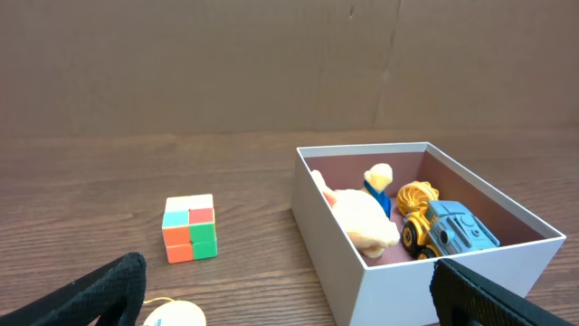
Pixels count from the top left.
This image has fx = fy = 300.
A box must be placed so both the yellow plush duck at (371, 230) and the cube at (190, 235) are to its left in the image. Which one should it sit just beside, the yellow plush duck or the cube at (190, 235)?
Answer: the yellow plush duck
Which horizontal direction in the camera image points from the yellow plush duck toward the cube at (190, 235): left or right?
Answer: left
